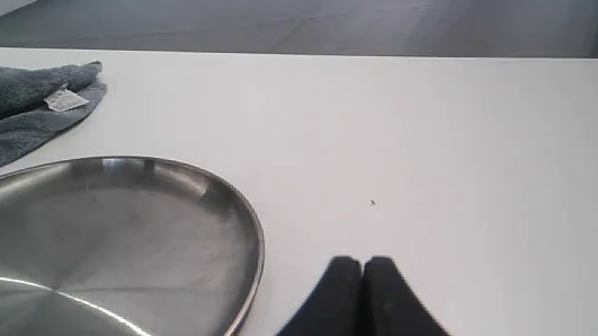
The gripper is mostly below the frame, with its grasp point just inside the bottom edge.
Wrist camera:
Only counting the approach direction, the stainless-steel plate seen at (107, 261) is forward of the fingertip plane by 0.226 m.
The arm's lateral step to align the jaws with the stainless-steel plate is 0.163 m to the left.
